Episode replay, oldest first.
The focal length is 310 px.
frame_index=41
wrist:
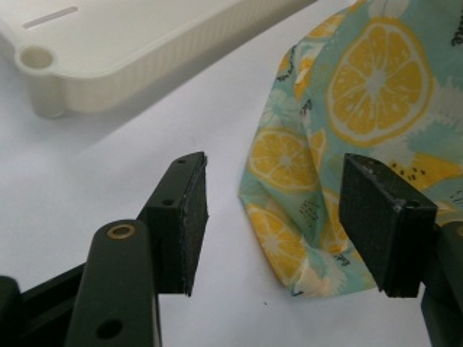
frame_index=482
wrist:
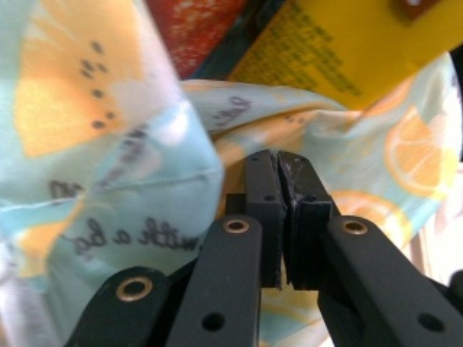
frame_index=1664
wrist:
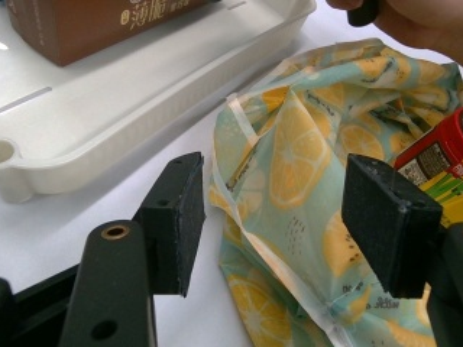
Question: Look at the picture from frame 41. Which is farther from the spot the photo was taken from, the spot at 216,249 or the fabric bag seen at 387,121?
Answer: the spot at 216,249

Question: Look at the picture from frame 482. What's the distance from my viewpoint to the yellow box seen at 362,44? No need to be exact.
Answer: around 3 inches

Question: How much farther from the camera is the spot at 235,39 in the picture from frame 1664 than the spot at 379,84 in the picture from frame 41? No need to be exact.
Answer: 7 inches

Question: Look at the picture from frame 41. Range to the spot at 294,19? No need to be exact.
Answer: around 11 inches

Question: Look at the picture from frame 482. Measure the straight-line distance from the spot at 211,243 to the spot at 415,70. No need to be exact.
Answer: around 3 inches

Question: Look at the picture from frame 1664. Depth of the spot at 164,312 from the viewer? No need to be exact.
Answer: around 6 inches

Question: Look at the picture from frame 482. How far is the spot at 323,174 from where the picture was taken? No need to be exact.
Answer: around 4 inches

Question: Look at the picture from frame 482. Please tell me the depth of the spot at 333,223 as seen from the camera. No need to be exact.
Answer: around 3 inches

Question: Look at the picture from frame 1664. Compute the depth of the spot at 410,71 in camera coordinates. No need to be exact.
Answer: around 9 inches

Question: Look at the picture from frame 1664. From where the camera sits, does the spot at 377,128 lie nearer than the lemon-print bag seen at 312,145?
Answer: no

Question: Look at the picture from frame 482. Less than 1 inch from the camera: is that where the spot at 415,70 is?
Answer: no

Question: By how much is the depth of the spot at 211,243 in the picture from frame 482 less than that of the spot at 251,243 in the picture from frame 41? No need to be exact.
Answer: 5 inches

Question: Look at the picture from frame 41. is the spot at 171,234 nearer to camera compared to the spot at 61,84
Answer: yes

